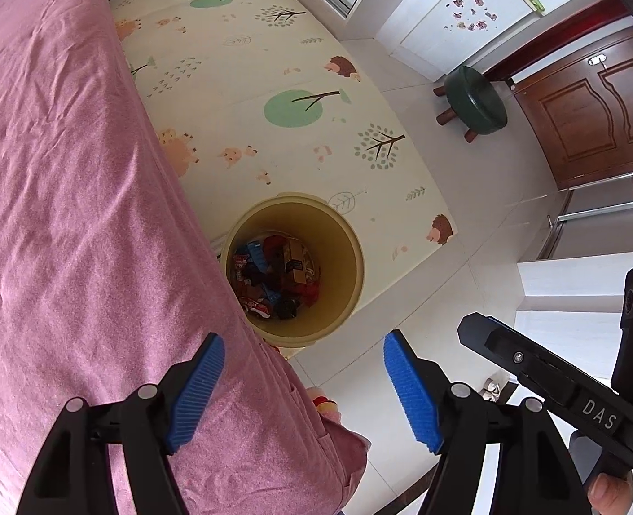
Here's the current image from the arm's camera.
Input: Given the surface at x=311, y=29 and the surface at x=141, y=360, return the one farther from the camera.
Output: The surface at x=311, y=29
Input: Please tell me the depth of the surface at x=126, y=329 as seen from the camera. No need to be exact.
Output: Roughly 195 mm
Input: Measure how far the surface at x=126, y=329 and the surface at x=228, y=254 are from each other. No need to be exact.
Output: Roughly 299 mm
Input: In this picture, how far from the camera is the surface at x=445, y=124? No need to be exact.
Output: Roughly 1100 mm
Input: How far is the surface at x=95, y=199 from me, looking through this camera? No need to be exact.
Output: Roughly 197 mm
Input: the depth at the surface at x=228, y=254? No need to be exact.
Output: Roughly 486 mm
